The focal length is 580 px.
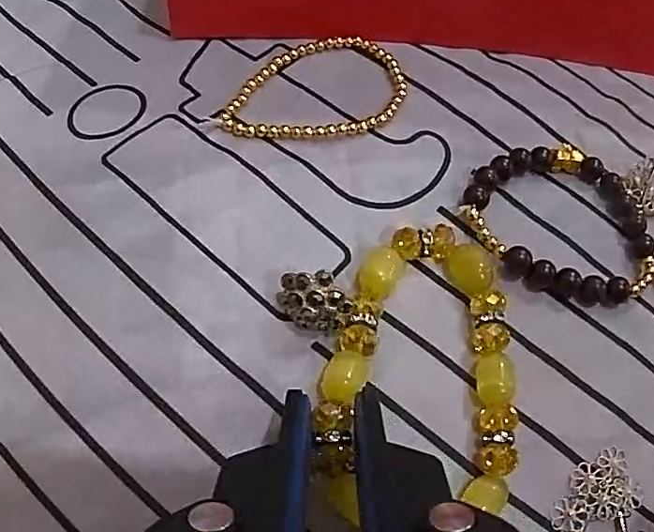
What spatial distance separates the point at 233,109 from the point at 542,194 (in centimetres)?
10.1

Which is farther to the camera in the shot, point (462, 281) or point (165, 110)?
point (165, 110)

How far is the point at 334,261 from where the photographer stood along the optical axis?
0.154m

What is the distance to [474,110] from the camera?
18.6cm

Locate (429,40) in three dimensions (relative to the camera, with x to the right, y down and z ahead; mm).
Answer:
(38, -83, 199)

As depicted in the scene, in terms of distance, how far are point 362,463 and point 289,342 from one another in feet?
0.173

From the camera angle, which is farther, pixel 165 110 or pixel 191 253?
pixel 165 110

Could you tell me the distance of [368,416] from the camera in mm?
109

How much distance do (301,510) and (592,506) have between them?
85 mm

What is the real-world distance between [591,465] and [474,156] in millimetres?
100

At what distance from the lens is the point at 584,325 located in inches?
5.94

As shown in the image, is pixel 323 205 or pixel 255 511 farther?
pixel 323 205

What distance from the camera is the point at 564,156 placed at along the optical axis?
0.174 meters

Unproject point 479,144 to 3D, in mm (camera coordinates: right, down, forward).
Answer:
(49, -39, 179)

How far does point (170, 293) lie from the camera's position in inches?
5.71

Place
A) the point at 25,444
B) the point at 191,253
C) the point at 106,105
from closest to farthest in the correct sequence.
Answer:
1. the point at 25,444
2. the point at 191,253
3. the point at 106,105

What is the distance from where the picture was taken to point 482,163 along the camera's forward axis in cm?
17.5

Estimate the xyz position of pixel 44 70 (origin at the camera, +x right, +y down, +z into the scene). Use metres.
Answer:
(-0.101, -0.069, 0.180)

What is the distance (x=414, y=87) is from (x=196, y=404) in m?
0.125

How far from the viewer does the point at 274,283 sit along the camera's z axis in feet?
0.491

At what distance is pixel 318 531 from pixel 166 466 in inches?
1.48

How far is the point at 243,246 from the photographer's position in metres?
0.154

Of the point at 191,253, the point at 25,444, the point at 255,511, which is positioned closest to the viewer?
the point at 255,511
